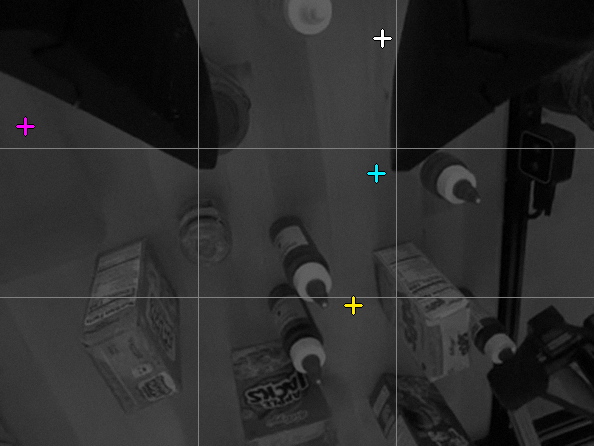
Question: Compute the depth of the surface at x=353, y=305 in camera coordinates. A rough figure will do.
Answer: Around 0.52 metres.

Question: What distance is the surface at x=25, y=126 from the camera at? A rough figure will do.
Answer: Around 0.39 metres.

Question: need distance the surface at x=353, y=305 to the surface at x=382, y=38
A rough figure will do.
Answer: Around 0.26 metres.

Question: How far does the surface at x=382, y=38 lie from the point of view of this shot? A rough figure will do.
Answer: Around 0.41 metres.

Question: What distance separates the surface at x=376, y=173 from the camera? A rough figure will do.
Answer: Around 0.46 metres.

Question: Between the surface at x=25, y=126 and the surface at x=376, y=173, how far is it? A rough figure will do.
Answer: Around 0.28 metres.

